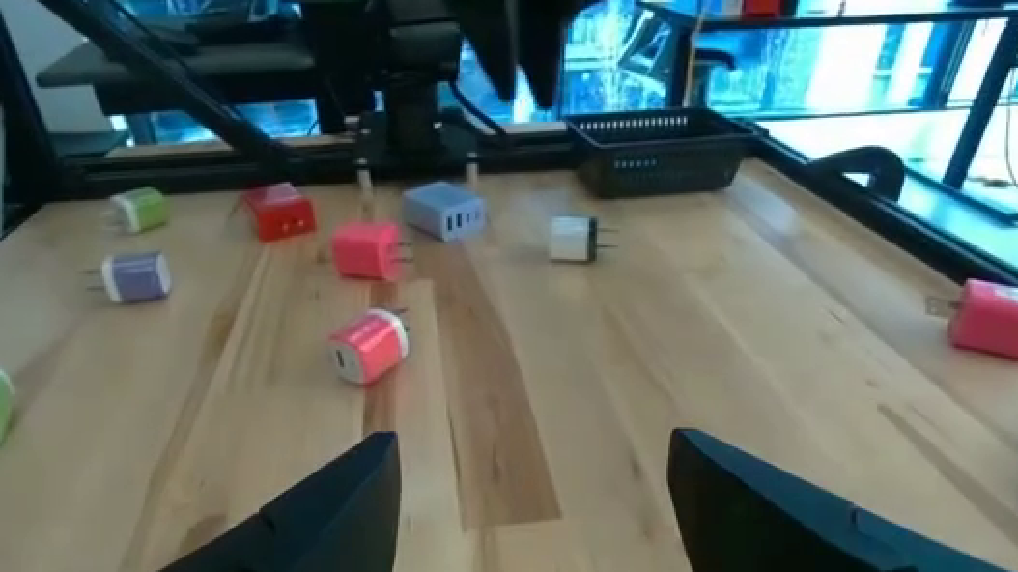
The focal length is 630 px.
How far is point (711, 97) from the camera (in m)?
3.348
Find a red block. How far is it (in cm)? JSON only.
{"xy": [279, 207], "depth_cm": 51.1}
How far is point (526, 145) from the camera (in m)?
0.661
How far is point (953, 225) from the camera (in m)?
2.470
